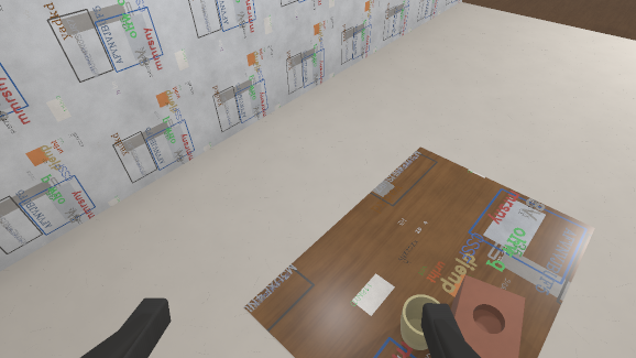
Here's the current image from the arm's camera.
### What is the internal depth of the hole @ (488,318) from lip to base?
1.3 centimetres

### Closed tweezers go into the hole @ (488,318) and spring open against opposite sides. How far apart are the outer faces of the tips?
3.3 centimetres

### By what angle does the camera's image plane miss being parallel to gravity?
44 degrees

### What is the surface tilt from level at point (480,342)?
0 degrees

